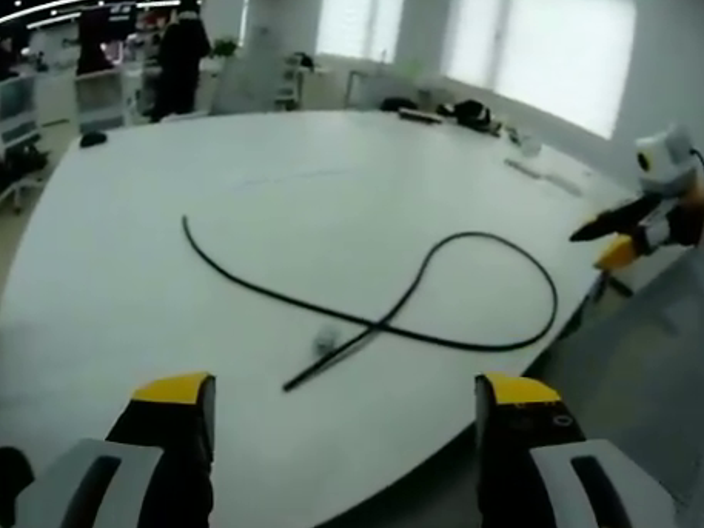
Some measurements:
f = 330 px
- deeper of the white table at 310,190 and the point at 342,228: The white table at 310,190
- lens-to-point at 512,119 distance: 2174mm
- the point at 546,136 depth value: 2003mm
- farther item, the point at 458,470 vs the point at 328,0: The point at 328,0
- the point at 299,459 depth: 237mm
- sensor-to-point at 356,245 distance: 502mm
